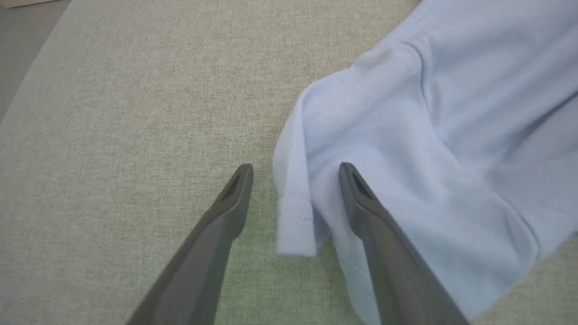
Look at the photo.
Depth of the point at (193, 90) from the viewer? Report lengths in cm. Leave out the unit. 14.4
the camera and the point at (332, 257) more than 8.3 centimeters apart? Yes.
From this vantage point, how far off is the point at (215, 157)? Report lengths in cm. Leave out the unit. 12.7
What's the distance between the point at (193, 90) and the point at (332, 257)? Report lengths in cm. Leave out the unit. 13.1
